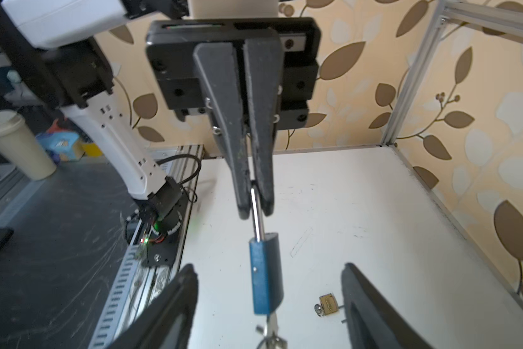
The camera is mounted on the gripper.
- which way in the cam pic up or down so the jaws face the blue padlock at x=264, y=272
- Up
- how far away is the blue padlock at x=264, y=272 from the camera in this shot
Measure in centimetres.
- 8.1 centimetres
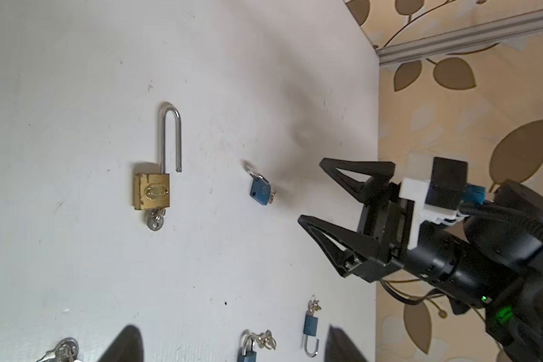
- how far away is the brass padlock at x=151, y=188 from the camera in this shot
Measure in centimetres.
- 24.5 centimetres
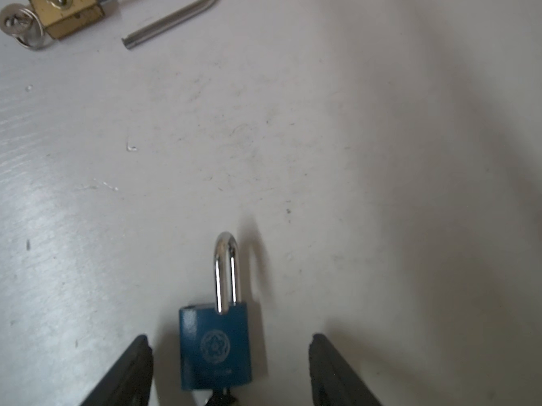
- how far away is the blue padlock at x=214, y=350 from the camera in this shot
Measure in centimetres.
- 9.4 centimetres
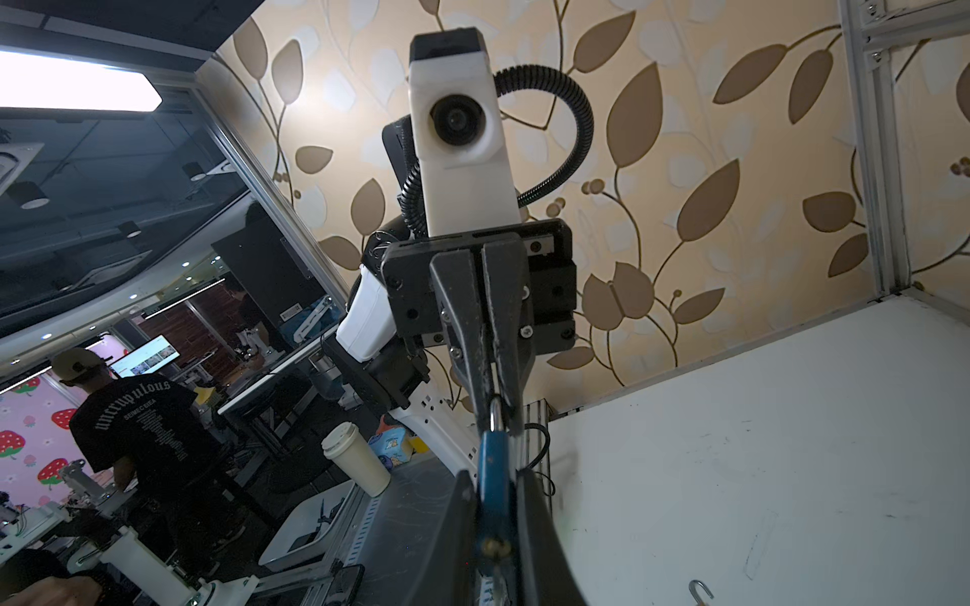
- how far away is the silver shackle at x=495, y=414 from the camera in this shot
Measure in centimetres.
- 11.3 centimetres
